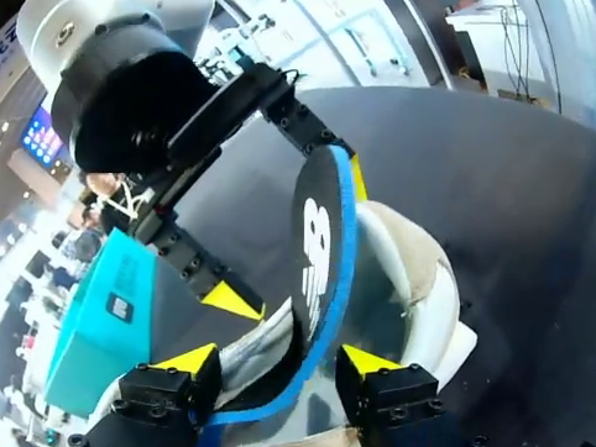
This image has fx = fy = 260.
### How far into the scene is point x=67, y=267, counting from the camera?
3413 millimetres

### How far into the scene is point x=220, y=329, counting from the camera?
291 millimetres

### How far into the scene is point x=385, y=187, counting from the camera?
279 millimetres

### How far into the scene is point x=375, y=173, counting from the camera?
303 millimetres

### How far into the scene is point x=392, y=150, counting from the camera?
312 millimetres

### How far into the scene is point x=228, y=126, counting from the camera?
130 millimetres

